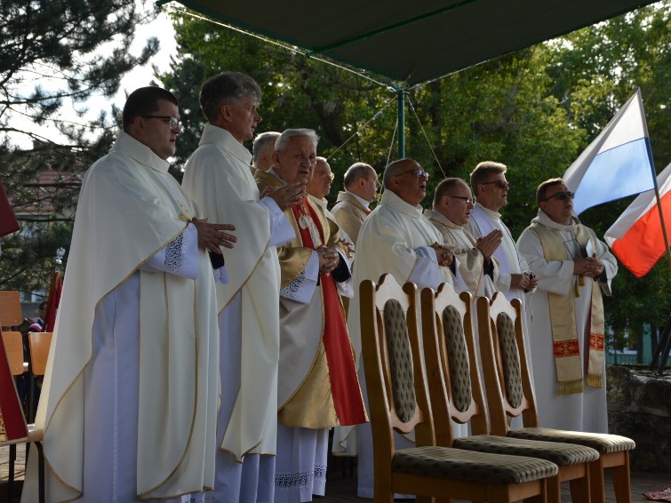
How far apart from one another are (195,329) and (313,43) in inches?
132

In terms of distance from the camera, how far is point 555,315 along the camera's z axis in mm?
7282

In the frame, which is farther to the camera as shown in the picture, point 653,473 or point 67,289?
point 653,473

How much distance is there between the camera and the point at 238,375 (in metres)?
4.59

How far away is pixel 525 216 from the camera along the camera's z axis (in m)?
20.4

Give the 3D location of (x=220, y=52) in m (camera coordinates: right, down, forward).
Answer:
(-2.31, -4.01, 19.77)

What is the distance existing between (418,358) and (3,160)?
9.75m

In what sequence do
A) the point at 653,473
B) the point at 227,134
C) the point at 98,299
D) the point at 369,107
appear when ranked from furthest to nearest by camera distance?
the point at 369,107 > the point at 653,473 > the point at 227,134 > the point at 98,299

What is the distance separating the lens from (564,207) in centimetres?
740

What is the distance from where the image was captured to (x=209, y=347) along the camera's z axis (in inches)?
162

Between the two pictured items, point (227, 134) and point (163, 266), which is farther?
point (227, 134)

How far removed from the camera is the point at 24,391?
969 cm

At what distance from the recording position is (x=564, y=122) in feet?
77.8

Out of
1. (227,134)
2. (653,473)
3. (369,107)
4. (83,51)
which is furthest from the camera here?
(369,107)

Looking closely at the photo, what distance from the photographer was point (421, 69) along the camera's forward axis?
7642 mm

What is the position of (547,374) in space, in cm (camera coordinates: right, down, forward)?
(156, 91, 722)

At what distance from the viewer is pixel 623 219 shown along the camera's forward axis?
8547 mm

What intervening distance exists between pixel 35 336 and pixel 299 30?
2905 millimetres

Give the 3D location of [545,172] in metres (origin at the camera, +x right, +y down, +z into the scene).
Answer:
(4.42, -1.66, 20.58)

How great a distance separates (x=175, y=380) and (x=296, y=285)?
127cm

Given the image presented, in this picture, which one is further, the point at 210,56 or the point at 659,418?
the point at 210,56

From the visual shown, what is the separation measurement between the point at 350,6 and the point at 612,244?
3.72 m

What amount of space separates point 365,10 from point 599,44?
21797mm
